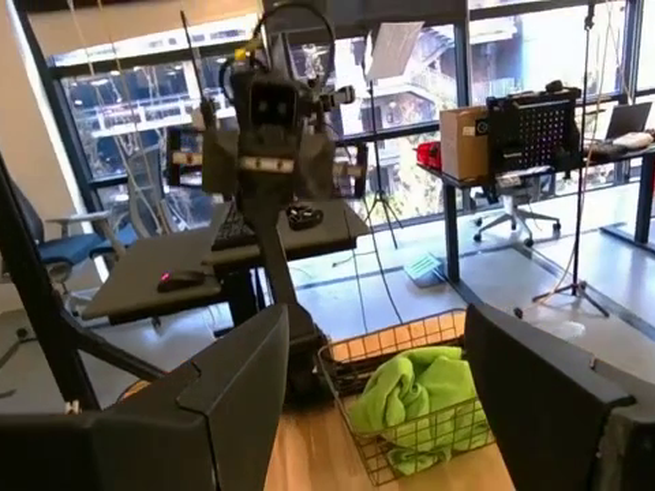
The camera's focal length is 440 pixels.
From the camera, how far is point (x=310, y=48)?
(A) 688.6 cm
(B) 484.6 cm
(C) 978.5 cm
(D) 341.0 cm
D
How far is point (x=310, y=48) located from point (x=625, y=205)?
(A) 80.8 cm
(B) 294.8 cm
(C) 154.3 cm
B
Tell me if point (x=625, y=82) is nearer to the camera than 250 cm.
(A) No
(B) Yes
A
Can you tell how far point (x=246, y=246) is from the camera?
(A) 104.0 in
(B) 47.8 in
B
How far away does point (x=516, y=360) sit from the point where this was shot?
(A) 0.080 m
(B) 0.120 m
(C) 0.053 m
A
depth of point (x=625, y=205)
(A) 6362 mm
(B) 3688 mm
B
